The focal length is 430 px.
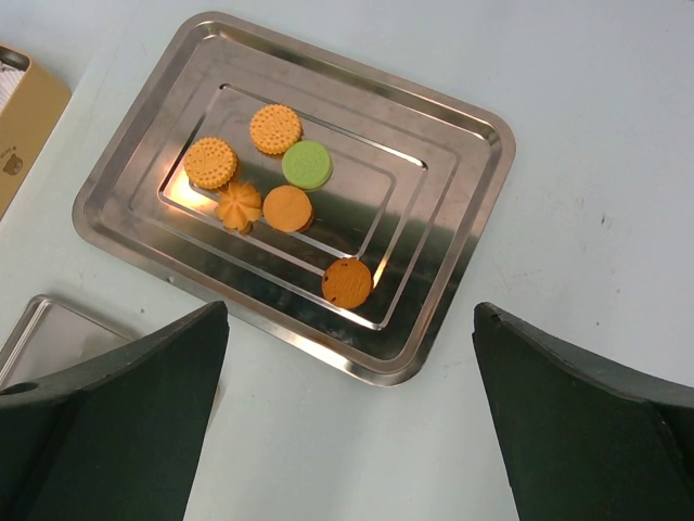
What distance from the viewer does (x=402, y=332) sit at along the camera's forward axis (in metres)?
0.351

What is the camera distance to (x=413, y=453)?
1.093ft

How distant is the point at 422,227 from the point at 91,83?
1.198 ft

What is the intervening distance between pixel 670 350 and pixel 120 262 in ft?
1.554

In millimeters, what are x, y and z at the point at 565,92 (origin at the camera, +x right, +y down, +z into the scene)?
(197, -157, 387)

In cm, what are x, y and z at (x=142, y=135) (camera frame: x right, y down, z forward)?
(-20.4, -12.5, 41.0)

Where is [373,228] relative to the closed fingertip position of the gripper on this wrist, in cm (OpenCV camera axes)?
(2.0, -4.8, 22.3)

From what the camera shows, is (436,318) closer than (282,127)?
Yes

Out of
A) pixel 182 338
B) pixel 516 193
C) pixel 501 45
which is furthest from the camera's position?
pixel 501 45

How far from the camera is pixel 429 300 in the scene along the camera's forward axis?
35.3 cm

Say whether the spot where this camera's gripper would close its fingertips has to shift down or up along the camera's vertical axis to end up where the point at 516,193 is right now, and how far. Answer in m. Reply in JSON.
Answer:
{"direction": "up", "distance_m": 0.078}

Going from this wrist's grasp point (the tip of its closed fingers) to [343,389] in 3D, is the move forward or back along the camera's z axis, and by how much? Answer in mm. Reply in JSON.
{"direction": "forward", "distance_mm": 198}

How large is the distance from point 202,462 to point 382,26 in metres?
0.430

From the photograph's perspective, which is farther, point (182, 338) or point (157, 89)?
point (157, 89)

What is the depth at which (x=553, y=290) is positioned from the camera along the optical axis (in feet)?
1.152

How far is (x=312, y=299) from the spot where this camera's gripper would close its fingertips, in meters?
0.217

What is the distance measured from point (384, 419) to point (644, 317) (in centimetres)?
22.7

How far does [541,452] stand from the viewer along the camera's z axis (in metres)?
0.096

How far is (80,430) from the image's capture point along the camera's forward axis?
7.0 centimetres

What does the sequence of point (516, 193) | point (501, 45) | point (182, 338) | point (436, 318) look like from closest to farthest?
point (182, 338) < point (436, 318) < point (516, 193) < point (501, 45)

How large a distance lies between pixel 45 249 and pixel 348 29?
359 millimetres

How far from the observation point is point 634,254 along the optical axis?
35.2 cm

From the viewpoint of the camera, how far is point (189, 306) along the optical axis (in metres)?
0.372

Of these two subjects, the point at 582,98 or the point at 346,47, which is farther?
the point at 346,47

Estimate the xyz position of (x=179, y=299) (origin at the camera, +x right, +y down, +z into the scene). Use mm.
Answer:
(-153, 31, 374)

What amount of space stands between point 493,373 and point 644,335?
287 millimetres

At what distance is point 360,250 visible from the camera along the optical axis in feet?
1.210
